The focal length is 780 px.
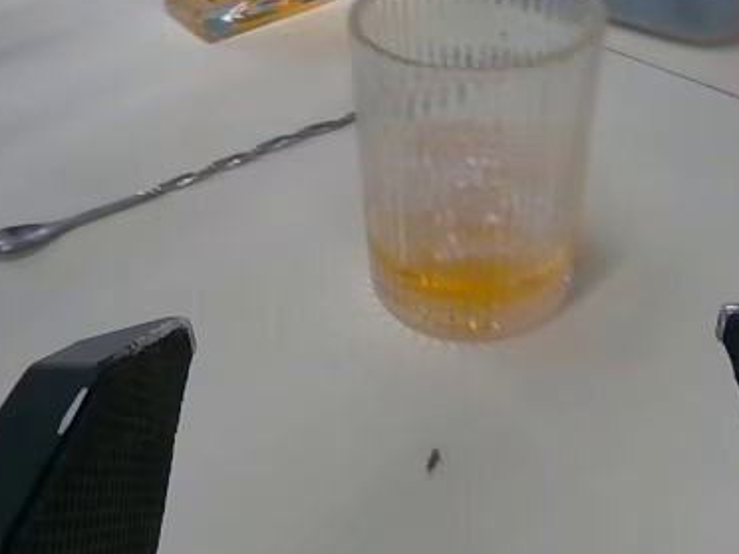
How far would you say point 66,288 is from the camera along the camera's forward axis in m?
0.268

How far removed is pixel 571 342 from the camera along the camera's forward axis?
239 mm

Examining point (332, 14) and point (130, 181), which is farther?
point (332, 14)

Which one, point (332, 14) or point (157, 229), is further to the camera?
point (332, 14)

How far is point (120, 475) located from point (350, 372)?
160 millimetres

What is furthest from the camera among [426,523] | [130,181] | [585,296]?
[130,181]

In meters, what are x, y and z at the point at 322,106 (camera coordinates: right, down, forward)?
(-0.021, -0.077, 0.353)

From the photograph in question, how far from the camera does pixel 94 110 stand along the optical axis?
0.359 meters

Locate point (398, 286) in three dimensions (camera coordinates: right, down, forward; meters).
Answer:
(0.009, 0.003, 0.242)

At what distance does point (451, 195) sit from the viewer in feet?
0.684

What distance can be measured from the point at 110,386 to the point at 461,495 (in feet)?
0.467

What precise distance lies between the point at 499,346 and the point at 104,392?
179mm

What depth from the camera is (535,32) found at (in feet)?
0.740

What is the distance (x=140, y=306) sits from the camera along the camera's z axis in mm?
260

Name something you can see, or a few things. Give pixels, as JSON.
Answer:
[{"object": "glass", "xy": [477, 151]}]

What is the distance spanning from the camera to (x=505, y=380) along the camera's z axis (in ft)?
0.756

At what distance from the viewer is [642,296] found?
0.824 feet

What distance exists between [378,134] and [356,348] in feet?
0.226
